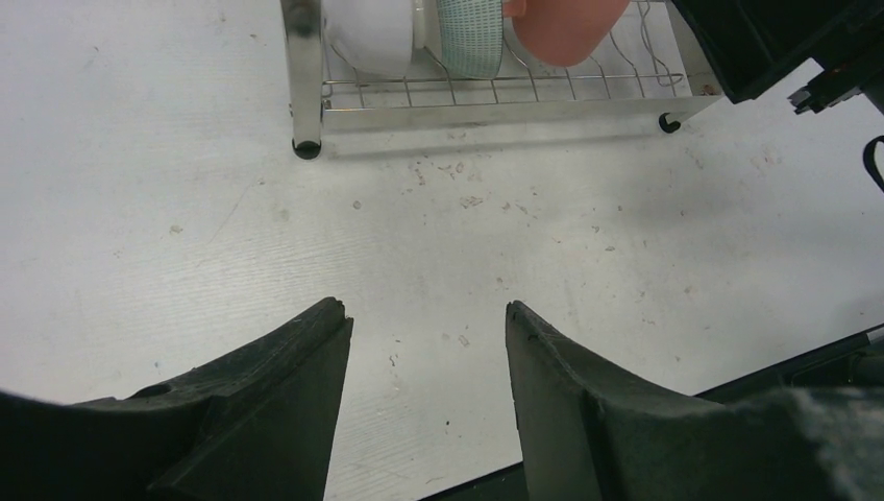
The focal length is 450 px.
Question: Which is closer to the hand's fingertips, the pink mug or the white bowl located at [369, 25]?
Answer: the white bowl

